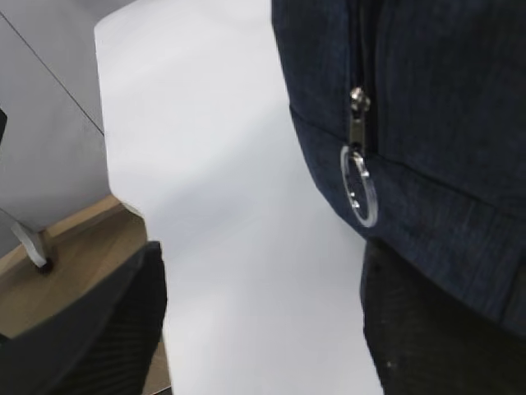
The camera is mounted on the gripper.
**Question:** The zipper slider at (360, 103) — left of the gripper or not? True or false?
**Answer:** false

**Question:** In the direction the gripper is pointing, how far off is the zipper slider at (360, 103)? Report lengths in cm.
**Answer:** 2.3 cm

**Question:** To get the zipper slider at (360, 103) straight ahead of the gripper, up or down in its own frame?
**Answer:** up

